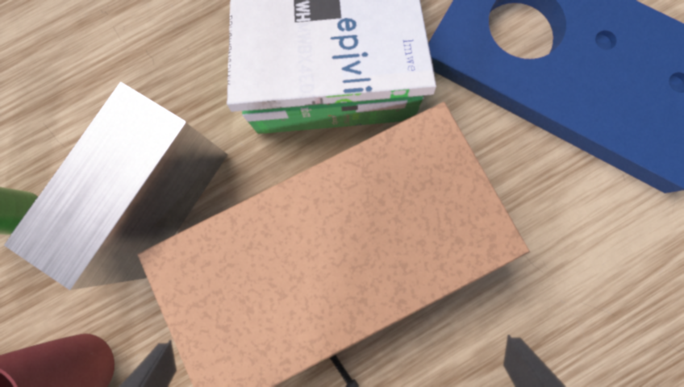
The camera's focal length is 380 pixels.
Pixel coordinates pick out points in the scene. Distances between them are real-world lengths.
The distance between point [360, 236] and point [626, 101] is 161 mm.
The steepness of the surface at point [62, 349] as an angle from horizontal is 88 deg.
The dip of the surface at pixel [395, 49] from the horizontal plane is 12 deg.
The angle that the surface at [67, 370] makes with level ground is 89 deg.
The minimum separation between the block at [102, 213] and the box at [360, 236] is 6 mm.
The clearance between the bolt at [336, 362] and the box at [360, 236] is 5 mm.
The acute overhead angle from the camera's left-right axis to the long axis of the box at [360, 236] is 27 deg.
